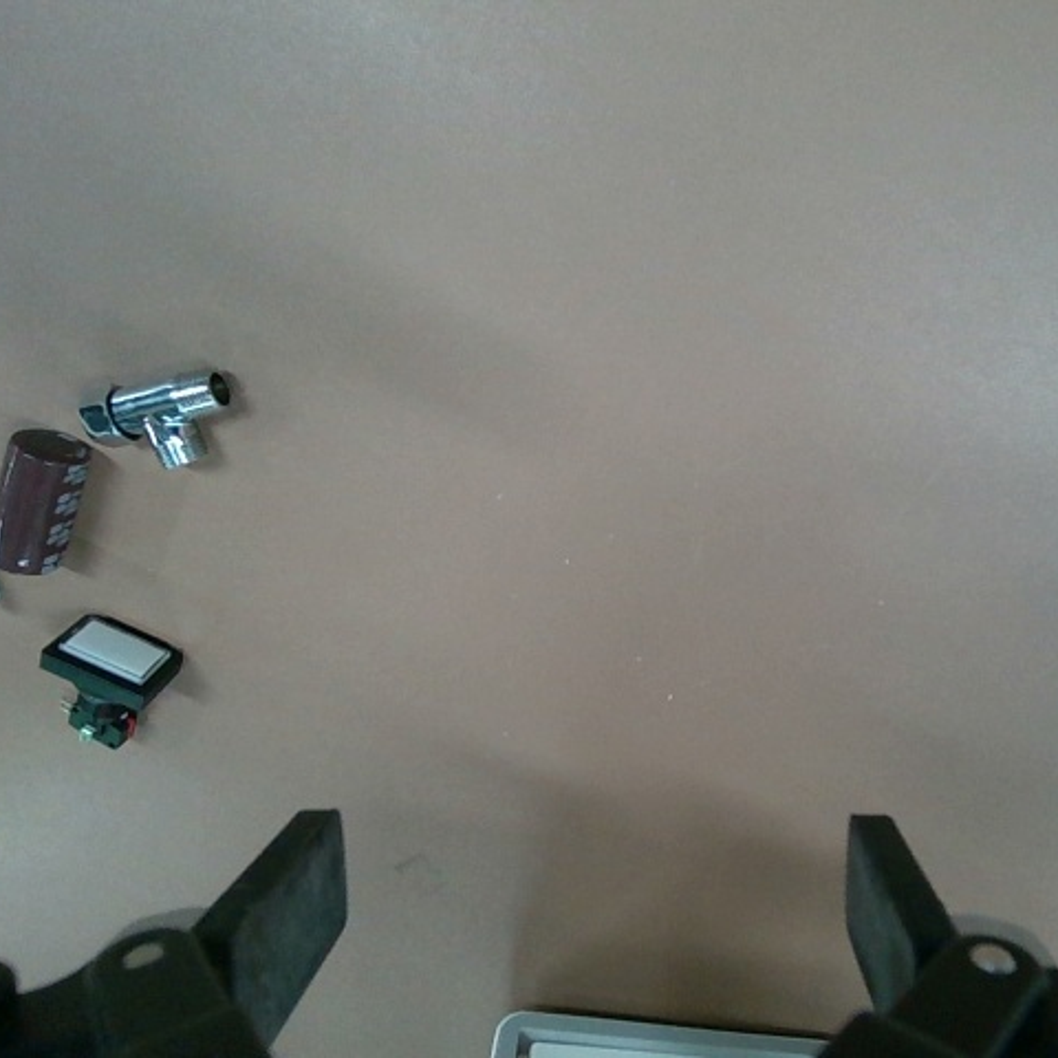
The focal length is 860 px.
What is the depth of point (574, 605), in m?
0.404
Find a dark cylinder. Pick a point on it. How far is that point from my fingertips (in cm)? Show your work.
Where the fingertips would meet: at (594, 861), depth ≈ 16.4 cm
Dark cylinder: at (47, 461), depth ≈ 36.5 cm
Forward = object depth − fingertip depth = 36.5 − 16.4 = 20.1 cm
Right of the fingertips ≈ -24.9 cm
Down from the fingertips ≈ -9.5 cm
Total distance = √(forward² + right² + down²) = √(20.1² + (-24.9)² + (-9.5)²) = 33.4 cm
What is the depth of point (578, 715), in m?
0.424
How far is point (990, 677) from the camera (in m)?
0.409
